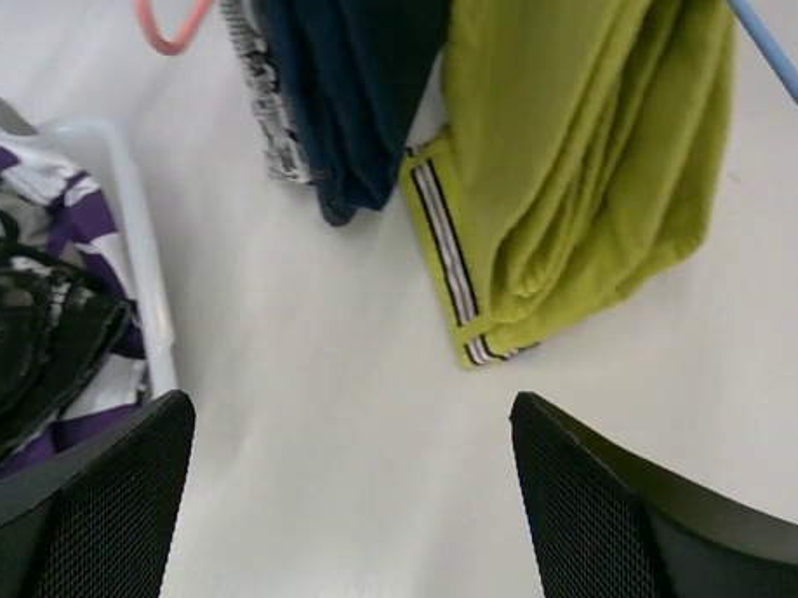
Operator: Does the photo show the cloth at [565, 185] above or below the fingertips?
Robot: above
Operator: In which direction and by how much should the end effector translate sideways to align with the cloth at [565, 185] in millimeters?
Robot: 93 right
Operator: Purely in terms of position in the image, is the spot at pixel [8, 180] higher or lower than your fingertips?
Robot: higher
